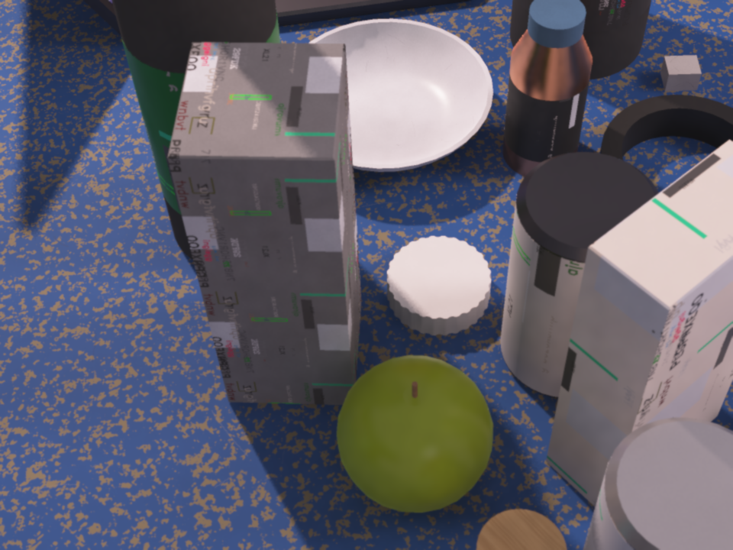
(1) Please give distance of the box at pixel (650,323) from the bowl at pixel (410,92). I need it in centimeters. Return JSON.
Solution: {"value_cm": 34}
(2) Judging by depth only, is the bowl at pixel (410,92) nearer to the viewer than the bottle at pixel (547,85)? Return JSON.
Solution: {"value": false}
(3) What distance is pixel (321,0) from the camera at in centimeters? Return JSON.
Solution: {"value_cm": 77}
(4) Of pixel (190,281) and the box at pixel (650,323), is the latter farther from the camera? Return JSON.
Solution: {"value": false}
